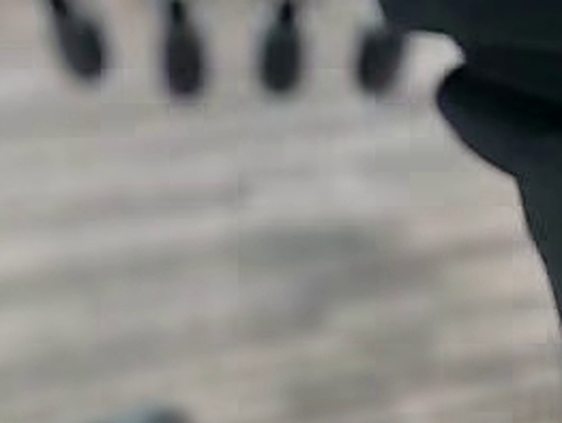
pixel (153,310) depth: 25.8 in
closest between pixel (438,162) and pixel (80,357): pixel (80,357)
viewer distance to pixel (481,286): 29.3 in
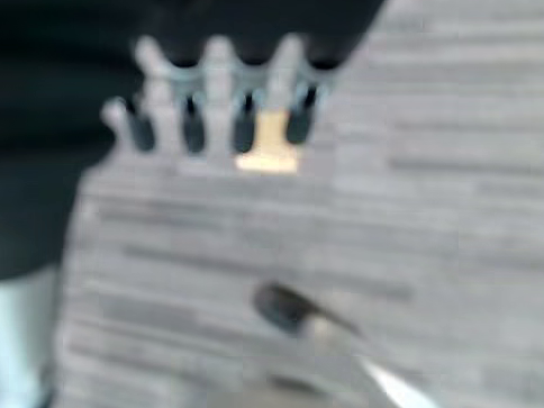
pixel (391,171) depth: 25.9 in
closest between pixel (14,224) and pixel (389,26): pixel (14,224)
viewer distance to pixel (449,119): 25.9 in
